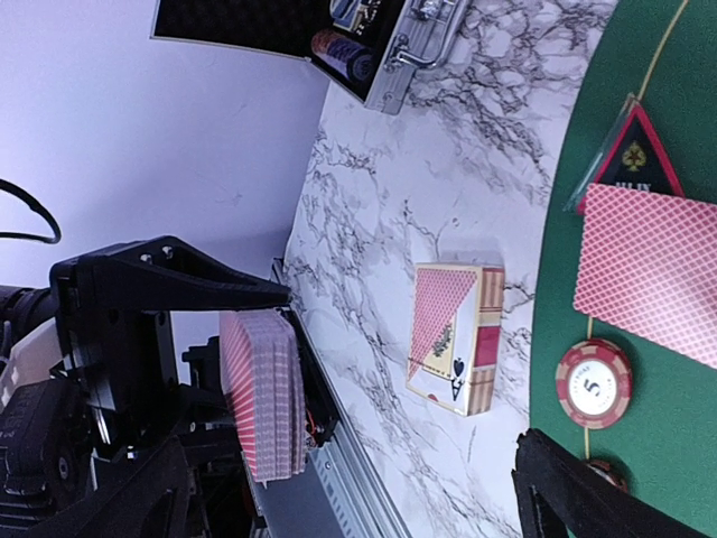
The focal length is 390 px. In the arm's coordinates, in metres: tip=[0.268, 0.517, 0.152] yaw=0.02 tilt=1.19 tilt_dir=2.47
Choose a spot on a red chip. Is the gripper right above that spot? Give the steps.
Red chip: at (594, 376)
Where the gripper would land: (588, 396)
Gap right in the picture ≈ 0.003 m
Gap up in the picture ≈ 0.010 m
Picture right, in the arm's axes = (cos(yaw), sin(yaw)) = (cos(0.02), sin(0.02)) = (1.000, 0.020)
Picture up, in the arm's axes = (-sin(yaw), cos(yaw)) = (-0.020, 1.000)
Move = gap right × picture right + gap up × picture up = 0.003 × (1.000, 0.020) + 0.010 × (-0.020, 1.000) = (0.003, 0.010) m
Target = tip + move = (0.268, 0.517) + (0.003, 0.010) = (0.271, 0.527) m
Length of the move = √(0.003² + 0.010²) = 0.010 m
Lined up (within 0.02 m)? 0.010 < 0.02, so yes
